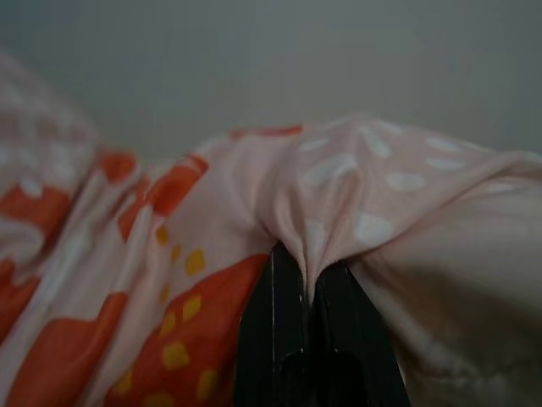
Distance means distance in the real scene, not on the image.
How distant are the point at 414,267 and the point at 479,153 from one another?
0.191ft

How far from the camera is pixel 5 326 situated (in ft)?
0.399

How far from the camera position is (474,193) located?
103 millimetres

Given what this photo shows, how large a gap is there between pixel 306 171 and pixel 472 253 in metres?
0.049

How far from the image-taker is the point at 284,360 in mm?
64

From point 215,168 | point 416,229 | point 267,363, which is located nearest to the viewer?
point 267,363

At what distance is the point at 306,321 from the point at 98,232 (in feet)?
0.377

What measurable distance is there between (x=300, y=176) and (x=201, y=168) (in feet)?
0.218

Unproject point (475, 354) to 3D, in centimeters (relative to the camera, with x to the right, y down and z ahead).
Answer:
(4.8, 3.7, 8.1)

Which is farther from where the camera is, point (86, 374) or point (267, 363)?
point (86, 374)

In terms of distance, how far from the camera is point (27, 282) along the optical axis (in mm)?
137

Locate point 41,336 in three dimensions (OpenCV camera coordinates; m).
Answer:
(-0.079, 0.047, 0.116)

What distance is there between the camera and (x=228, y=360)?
0.084 meters

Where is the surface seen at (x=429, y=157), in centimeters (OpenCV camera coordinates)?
(5.4, -1.4, 11.7)

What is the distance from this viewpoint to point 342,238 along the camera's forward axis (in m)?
0.089

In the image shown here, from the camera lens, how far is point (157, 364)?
9.3cm

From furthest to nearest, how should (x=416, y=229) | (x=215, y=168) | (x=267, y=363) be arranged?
(x=215, y=168)
(x=416, y=229)
(x=267, y=363)

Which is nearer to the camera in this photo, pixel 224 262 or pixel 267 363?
pixel 267 363

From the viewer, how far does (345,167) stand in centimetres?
10.2

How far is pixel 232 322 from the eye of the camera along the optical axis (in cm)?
8.8

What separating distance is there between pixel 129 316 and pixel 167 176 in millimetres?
64

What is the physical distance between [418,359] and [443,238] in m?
0.031
